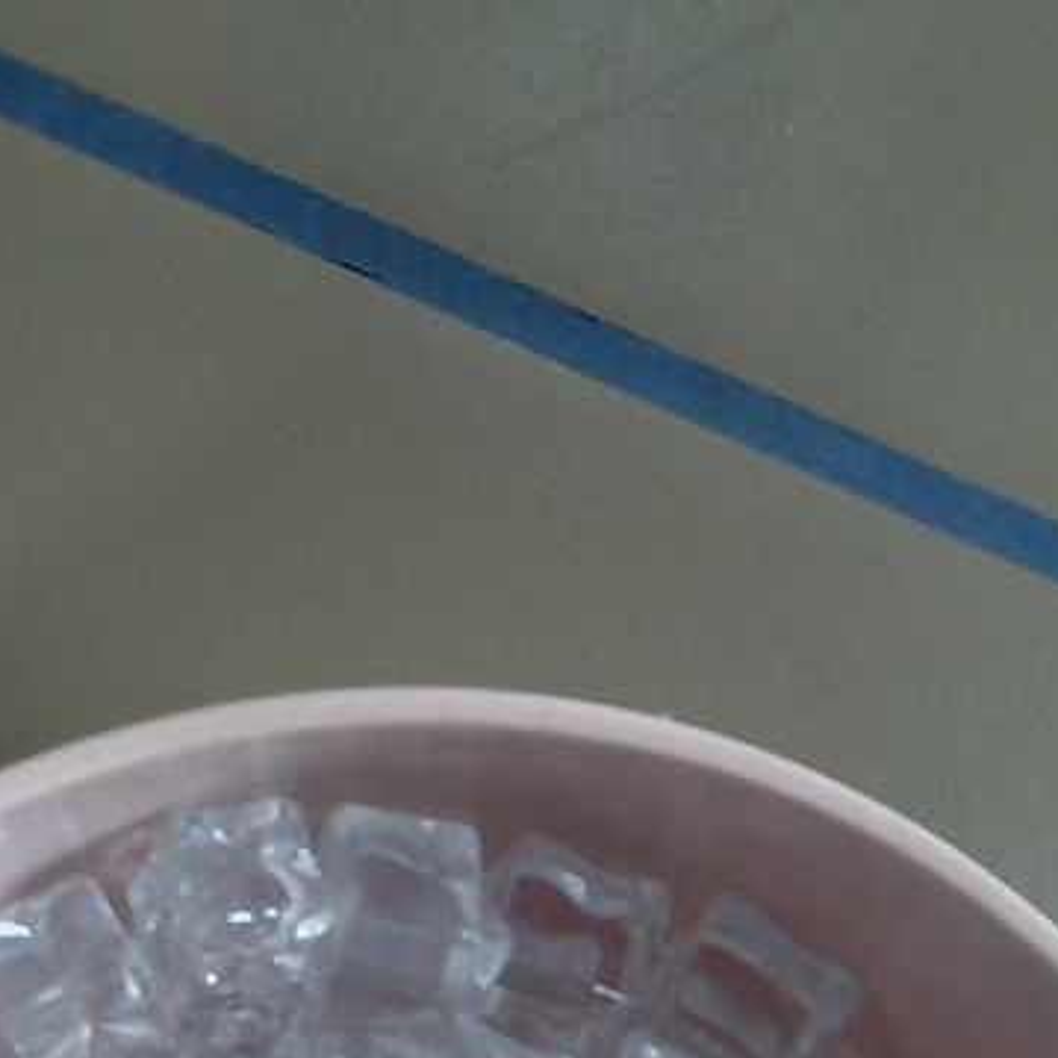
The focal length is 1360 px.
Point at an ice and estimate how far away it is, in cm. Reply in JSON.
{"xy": [584, 926], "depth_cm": 18.5}
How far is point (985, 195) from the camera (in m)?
0.243
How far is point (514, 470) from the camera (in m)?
0.232
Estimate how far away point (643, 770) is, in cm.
14.3
